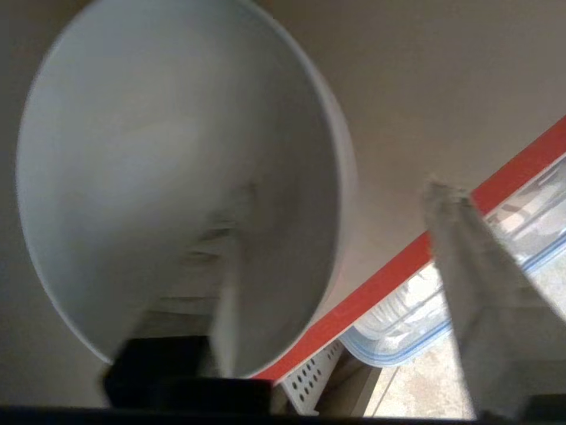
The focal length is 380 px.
> depth of the dish @ (168, 147)
a. 14.5 cm
b. 22.0 cm
a. 14.5 cm
> depth of the spot at (207, 189)
a. 14.8 cm
b. 23.7 cm
c. 60.9 cm
d. 38.0 cm
a. 14.8 cm
> depth of the spot at (27, 182)
a. 13.2 cm
b. 6.1 cm
c. 4.1 cm
d. 8.9 cm
a. 13.2 cm
